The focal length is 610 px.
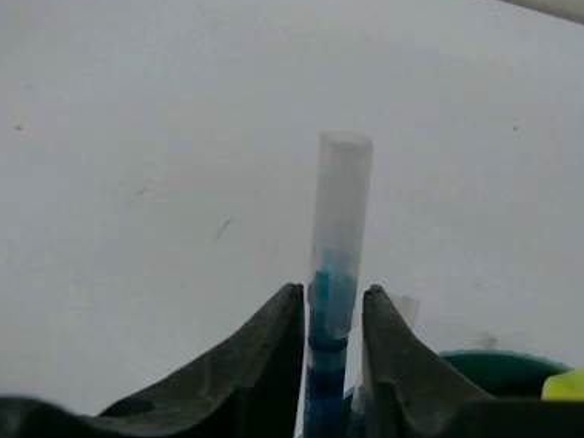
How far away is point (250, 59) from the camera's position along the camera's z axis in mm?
477

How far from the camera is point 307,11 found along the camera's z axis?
514 millimetres

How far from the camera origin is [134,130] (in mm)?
436

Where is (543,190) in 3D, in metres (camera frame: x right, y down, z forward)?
(0.159, -0.018, 0.369)

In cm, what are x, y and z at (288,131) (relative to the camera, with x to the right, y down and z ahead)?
(-0.2, -6.0, 42.2)

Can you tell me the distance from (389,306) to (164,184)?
0.295 m

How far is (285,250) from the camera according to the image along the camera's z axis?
0.358m

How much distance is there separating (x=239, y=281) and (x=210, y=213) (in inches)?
2.18

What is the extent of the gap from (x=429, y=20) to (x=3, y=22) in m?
0.360

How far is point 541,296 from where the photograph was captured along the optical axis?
321mm

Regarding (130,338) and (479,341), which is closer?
(479,341)

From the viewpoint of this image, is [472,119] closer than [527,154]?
No

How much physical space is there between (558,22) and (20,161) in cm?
42.2

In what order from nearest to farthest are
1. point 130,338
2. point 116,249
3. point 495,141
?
point 130,338 → point 116,249 → point 495,141

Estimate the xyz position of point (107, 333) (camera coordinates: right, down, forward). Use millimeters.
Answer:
(-98, 61, 333)

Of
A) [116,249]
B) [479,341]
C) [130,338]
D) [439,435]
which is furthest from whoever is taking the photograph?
[116,249]

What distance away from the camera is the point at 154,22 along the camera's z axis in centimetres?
52.0

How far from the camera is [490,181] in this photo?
0.378m

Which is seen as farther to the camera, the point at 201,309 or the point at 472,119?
the point at 472,119

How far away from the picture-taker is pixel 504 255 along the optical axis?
0.341 meters

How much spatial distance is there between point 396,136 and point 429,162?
0.105 feet

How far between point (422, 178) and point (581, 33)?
210 millimetres

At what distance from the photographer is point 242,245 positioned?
0.363m
